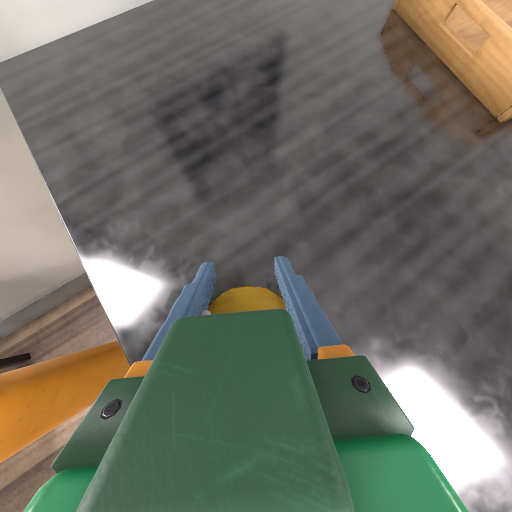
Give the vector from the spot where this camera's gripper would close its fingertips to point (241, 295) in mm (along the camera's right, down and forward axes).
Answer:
(-1, 19, -29)

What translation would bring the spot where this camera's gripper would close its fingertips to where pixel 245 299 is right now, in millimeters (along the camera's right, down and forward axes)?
(2, 22, -30)

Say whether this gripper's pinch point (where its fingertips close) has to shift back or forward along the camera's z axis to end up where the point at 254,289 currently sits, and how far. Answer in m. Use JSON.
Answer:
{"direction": "back", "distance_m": 0.028}

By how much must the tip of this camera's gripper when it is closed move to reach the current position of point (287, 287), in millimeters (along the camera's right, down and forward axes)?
(30, 9, -50)

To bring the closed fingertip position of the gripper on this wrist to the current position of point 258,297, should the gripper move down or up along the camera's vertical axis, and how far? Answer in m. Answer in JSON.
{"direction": "down", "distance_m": 0.020}

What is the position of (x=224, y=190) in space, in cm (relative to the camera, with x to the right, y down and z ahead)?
(-4.6, -9.5, 27.2)

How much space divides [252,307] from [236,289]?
18mm

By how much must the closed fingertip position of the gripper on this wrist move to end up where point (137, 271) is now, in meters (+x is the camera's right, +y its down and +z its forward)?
(-0.145, 0.010, 0.076)

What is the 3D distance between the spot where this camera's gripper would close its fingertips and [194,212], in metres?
0.14

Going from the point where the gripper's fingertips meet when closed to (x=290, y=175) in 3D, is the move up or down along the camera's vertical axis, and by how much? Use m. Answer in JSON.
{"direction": "up", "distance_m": 0.130}

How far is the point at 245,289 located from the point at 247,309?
1.5 centimetres

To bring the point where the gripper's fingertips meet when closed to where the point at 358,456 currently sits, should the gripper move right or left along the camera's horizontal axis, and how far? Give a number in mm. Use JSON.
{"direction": "right", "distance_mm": 31}

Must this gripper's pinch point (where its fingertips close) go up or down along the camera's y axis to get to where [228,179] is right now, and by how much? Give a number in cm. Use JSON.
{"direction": "up", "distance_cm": 12.4}

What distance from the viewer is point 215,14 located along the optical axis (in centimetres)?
36.2

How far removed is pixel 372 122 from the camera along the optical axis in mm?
301

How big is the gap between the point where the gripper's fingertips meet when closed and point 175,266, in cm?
12.3

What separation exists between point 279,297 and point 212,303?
0.163 ft

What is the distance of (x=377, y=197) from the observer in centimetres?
26.9

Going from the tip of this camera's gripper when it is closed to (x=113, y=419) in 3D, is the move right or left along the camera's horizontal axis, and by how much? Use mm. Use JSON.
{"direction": "left", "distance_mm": 26}

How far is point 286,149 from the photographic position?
0.946ft
